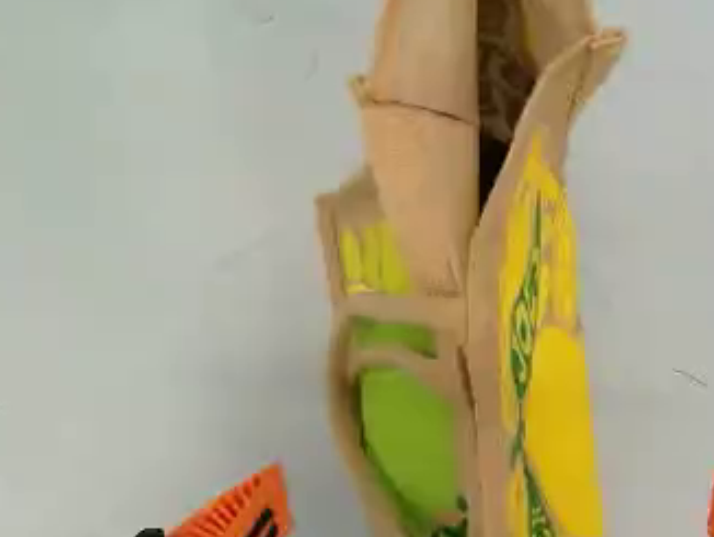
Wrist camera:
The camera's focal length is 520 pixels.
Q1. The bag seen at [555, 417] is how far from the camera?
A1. It's roughly 13.4 inches from the lens.

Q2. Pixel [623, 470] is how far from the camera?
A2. It's roughly 18.7 inches from the lens.

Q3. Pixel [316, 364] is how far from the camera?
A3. It's roughly 20.9 inches from the lens.

